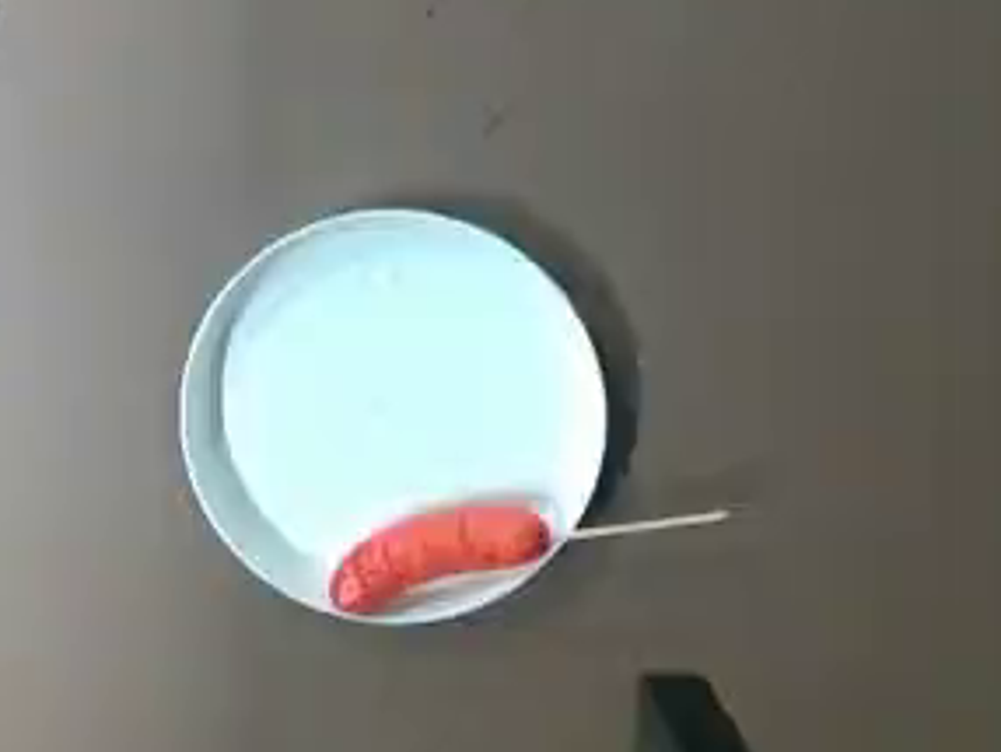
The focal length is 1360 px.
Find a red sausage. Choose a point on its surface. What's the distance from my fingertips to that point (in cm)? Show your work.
Where the fingertips would meet: at (245, 686), depth ≈ 15.6 cm
Red sausage: at (428, 547), depth ≈ 58.5 cm
Forward = object depth − fingertip depth = 58.5 − 15.6 = 42.9 cm
Right of the fingertips ≈ 5.6 cm
Down from the fingertips ≈ 9.0 cm
Distance = √(forward² + right² + down²) = √(42.9² + 5.6² + 9.0²) = 44.2 cm
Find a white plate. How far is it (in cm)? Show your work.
Pixel: (390, 365)
Edges: (183, 416), (603, 416)
Apparent size = 603 − 183 = 420 px
Real size ≈ 18.3 cm
Distance from the camera = focal length × real size ÷ apparent size = 1360 × 18.3 ÷ 420 = 59.3 cm
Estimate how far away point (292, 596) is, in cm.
60.0
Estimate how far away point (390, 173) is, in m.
0.592
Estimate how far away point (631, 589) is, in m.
0.605
